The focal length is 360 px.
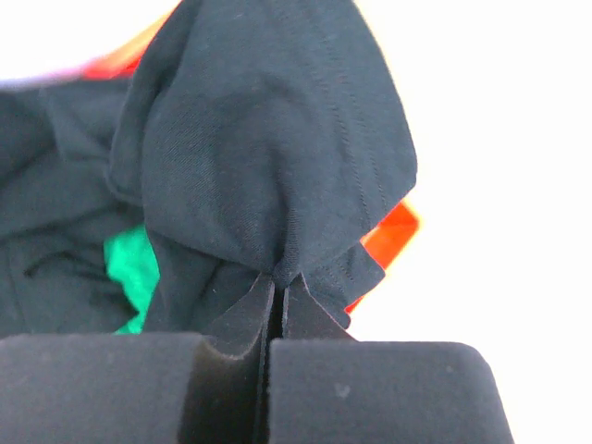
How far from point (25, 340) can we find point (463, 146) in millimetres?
507

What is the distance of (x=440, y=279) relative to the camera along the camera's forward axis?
17.23 inches

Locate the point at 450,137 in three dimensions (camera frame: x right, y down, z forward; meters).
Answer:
(0.195, -0.114, 0.461)

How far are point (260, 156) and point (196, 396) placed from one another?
0.099 m

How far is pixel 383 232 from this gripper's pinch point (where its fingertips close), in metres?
0.242

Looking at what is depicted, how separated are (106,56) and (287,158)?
26.5cm

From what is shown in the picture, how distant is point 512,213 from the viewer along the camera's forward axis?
0.478 metres

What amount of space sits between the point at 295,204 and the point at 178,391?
89 millimetres

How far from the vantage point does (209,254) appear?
14.4 cm

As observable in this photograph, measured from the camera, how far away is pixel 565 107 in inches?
19.22

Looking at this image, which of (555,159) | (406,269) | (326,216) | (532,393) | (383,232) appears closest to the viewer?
(326,216)

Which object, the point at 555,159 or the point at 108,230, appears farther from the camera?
the point at 555,159

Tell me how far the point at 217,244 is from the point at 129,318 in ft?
0.634

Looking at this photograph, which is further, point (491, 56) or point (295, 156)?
point (491, 56)

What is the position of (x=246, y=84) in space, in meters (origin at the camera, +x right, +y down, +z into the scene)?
(-0.019, -0.051, 0.130)

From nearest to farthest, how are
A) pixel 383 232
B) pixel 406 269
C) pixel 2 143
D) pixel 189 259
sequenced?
pixel 189 259 → pixel 2 143 → pixel 383 232 → pixel 406 269

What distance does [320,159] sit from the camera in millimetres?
125

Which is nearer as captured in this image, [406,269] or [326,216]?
[326,216]

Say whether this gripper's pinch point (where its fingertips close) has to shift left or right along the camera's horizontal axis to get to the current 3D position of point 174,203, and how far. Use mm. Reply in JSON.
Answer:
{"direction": "left", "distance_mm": 41}

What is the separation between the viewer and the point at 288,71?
0.129 metres

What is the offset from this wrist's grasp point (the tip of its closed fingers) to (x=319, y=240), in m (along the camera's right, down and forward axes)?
(0.013, -0.014, -0.030)

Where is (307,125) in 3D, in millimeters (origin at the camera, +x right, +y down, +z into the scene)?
(3, -35, 127)

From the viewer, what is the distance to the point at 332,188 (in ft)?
0.410

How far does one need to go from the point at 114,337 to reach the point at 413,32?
0.525 metres

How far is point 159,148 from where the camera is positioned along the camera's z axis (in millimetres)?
138

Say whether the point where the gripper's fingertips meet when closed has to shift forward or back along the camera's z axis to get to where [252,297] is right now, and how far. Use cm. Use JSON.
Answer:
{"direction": "back", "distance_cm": 4.3}

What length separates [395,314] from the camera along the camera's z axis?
41.6 cm
